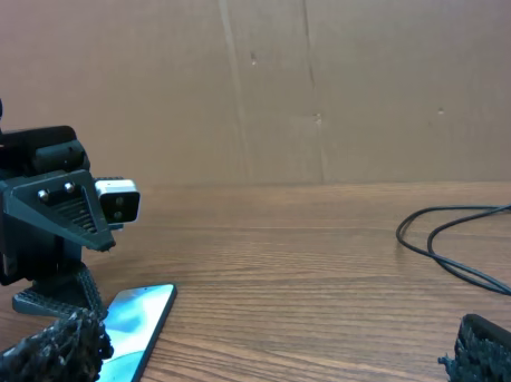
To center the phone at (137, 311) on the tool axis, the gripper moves 16.1 centimeters to the left and 20.6 centimeters down.
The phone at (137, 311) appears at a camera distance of 39.6 centimeters.
